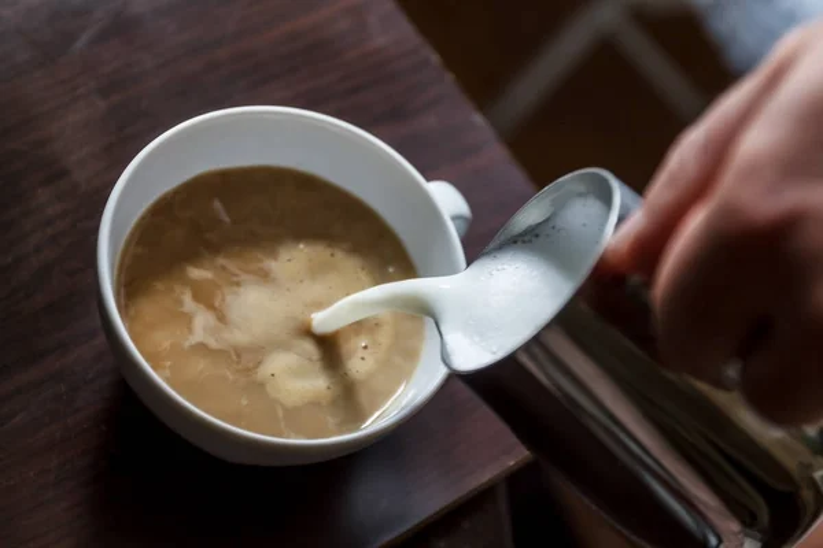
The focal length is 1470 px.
In reality, the white cup at [317, 156] is eleven centimetres wide.
The estimated depth of the white cup at [317, 156] from the camera is forty-three centimetres.
